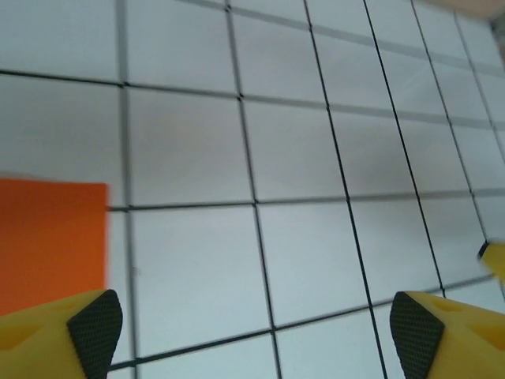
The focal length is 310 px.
Relative to the camera, the thin orange-red paper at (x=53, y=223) sits at a depth of 0.199 m.
The lateral move that lines the hand up with the thin orange-red paper is 0.130 m to the left.
